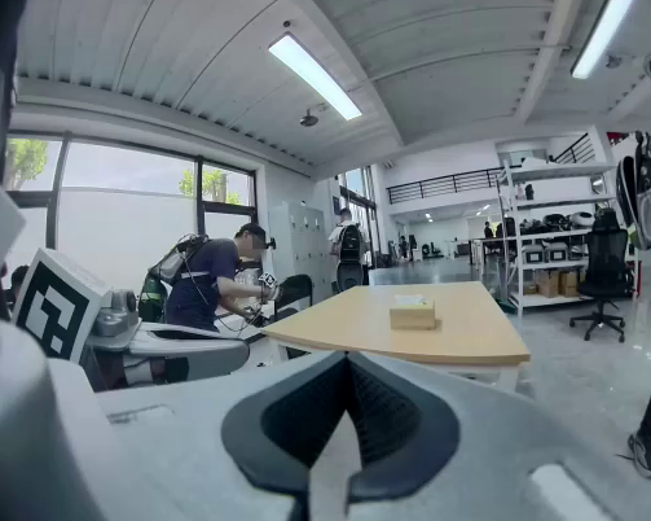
<question>What is the depth value of the tissue box? Answer in metres. No need to be exact.</question>
<answer>0.6 m</answer>
